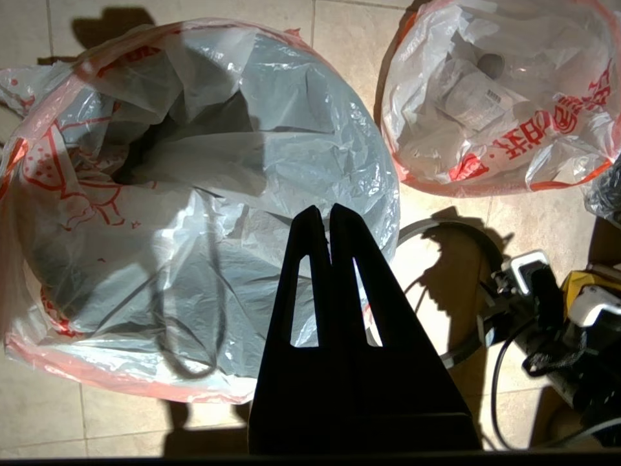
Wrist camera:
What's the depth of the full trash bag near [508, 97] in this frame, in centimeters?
approx. 43.4 cm
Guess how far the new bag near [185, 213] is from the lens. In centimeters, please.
approx. 34.1 cm
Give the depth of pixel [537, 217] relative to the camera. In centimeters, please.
approx. 70.1 cm
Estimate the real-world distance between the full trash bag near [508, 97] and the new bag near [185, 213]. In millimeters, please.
approx. 338 mm
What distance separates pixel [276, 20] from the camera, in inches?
approx. 20.9 in
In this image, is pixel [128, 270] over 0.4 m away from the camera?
no
